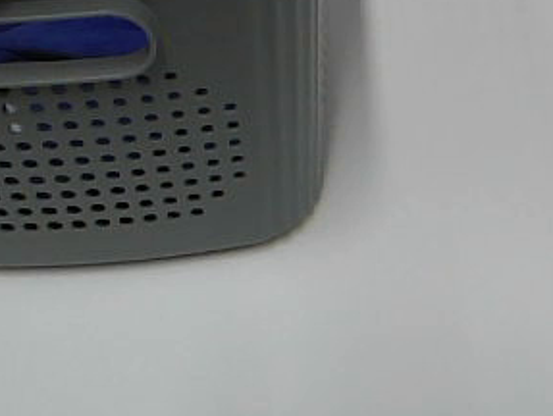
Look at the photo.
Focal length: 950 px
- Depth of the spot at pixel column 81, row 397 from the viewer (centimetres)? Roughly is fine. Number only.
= 41
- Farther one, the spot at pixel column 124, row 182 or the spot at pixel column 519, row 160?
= spot at pixel column 519, row 160
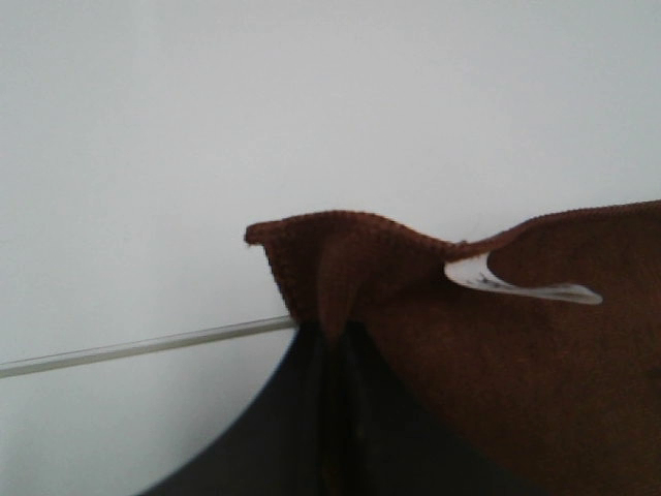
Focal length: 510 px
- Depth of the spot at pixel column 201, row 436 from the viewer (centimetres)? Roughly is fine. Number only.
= 15
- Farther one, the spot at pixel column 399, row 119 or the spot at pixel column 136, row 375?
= spot at pixel column 399, row 119
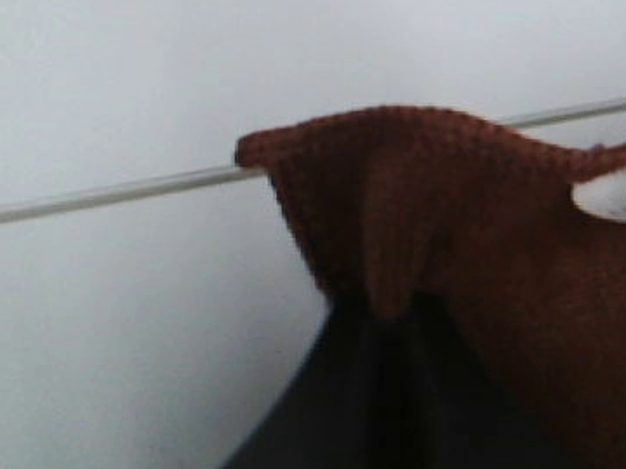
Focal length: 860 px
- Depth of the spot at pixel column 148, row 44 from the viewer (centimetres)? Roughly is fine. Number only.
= 23
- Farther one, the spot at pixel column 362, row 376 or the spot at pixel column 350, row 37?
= spot at pixel column 350, row 37
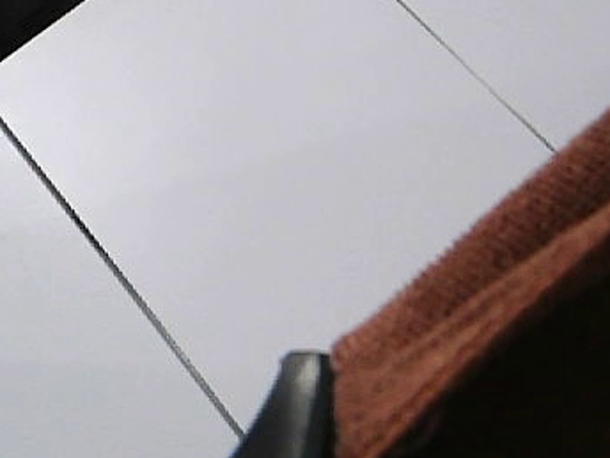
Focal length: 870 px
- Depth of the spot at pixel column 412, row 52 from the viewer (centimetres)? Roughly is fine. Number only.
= 82
